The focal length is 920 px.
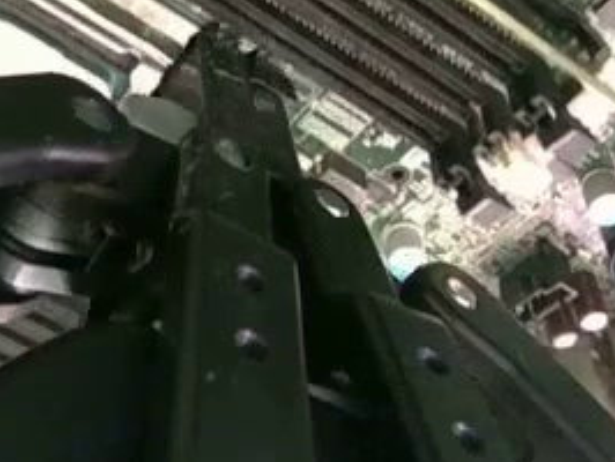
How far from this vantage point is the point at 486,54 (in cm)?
17.1

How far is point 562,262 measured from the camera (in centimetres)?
20.7

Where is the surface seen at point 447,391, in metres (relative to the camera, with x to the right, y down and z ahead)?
(0.013, 0.015, 0.092)

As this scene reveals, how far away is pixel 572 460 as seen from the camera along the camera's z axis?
104 mm

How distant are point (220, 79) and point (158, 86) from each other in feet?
0.082

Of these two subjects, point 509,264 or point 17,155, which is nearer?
point 17,155

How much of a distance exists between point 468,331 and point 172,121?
48 mm

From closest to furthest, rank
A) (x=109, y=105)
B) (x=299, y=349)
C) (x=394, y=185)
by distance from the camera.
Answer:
(x=299, y=349), (x=109, y=105), (x=394, y=185)

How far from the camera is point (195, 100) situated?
13.6cm

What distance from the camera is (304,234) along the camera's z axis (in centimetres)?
11.6

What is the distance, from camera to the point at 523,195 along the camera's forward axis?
0.574ft

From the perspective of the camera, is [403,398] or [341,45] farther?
[341,45]

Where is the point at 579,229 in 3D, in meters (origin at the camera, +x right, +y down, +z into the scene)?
(0.057, -0.001, 0.206)

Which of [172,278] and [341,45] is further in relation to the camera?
[341,45]

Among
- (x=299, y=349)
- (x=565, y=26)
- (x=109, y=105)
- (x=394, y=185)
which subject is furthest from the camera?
(x=394, y=185)

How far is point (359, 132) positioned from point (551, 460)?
96 mm

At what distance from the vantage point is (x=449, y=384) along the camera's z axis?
3.68 inches

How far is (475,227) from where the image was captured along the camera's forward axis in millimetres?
206

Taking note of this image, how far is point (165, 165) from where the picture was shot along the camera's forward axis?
0.118m

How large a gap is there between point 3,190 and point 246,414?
0.144 feet

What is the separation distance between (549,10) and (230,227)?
0.308ft

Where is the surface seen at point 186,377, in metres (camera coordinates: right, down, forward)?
(-0.010, 0.012, 0.076)
